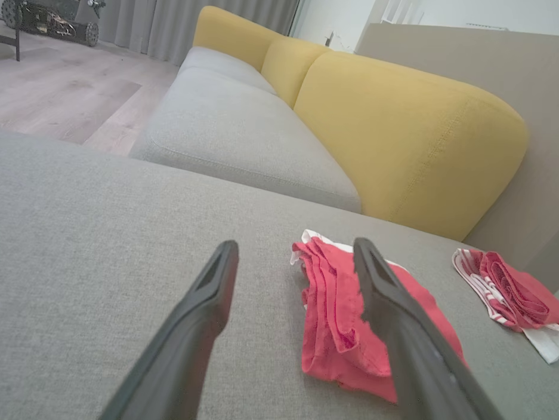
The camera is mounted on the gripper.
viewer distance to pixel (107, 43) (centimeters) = 315
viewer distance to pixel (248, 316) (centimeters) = 25
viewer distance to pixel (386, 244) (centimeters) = 45
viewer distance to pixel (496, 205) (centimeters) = 78
